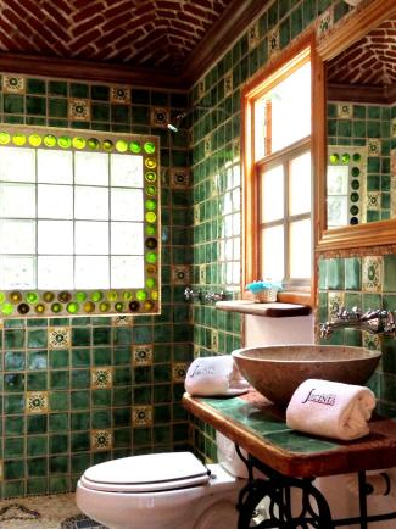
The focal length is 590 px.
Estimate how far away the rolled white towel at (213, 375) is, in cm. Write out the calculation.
Edges: (184, 386), (248, 383)
True size ≈ 21.2 cm
Apparent size = √((248 − 184)² + (386 − 383)²) = 64 px
Depth = focal length × true size ÷ apparent size = 590 × 21.2 ÷ 64 = 195.4 cm
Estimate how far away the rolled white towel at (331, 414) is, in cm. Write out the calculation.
Edges: (289, 402), (371, 416)
True size ≈ 19.0 cm
Apparent size = √((371 − 289)² + (416 − 402)²) = 83 px
Depth = focal length × true size ÷ apparent size = 590 × 19.0 ÷ 83 = 135.1 cm
